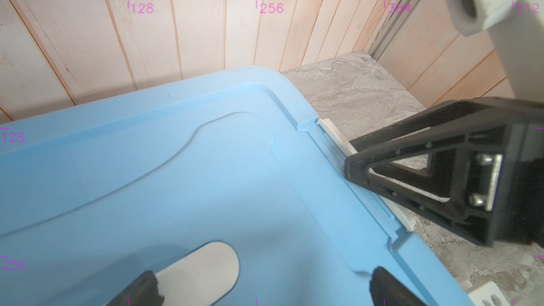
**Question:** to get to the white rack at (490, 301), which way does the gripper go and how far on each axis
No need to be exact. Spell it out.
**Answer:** right: twenty-eight centimetres, down: eighteen centimetres, forward: ten centimetres

